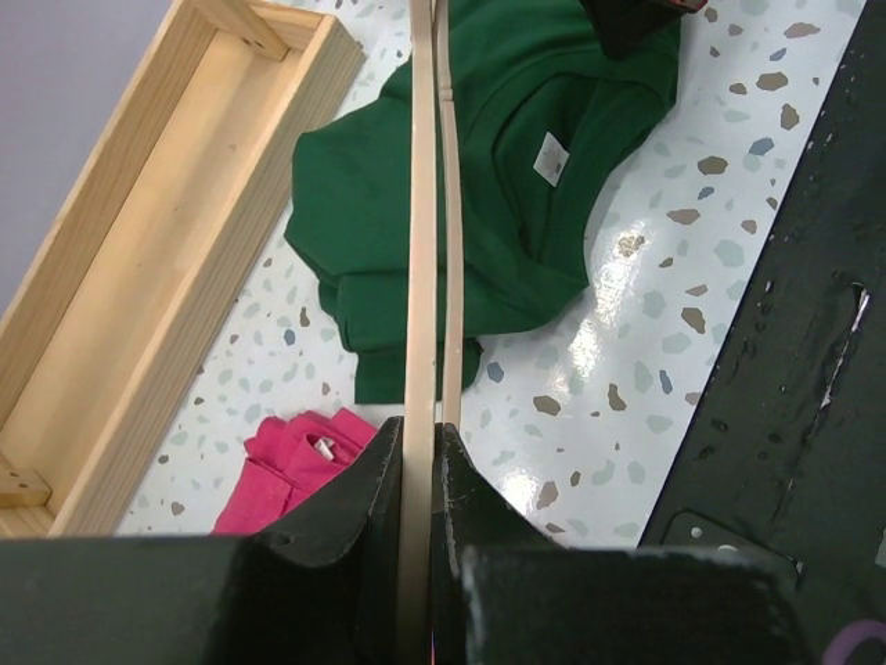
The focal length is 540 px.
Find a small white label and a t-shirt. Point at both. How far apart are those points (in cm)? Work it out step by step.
Small white label: pixel (551, 158), depth: about 36.8 cm
T-shirt: pixel (551, 114), depth: about 37.2 cm
Difference across the image: about 3.2 cm
Depth difference = 37.2 - 36.8 = 0.4 cm
Total distance = sqrt(difference across the image^2 + depth difference^2) = sqrt(3.2^2 + 0.4^2) = 3.2 cm
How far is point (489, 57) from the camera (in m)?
0.40
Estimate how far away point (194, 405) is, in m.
0.51
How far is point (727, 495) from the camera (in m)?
0.33
